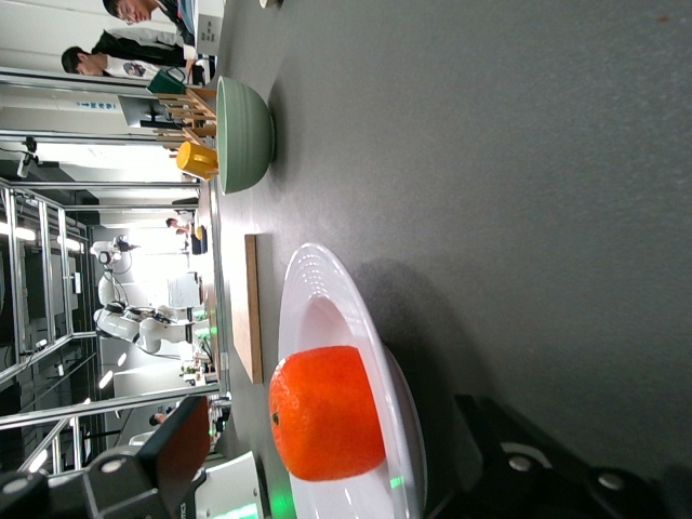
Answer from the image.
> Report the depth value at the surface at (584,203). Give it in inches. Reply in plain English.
Somewhere near 4.4 in.
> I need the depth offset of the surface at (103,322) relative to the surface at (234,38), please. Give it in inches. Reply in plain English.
Around 67.6 in deeper.
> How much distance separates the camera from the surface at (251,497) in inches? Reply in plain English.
It's 27.3 in away.
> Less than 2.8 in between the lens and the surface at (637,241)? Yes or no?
no
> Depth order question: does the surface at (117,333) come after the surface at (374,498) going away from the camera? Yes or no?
yes
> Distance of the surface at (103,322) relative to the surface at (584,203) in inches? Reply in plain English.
My estimate is 112.7 in.
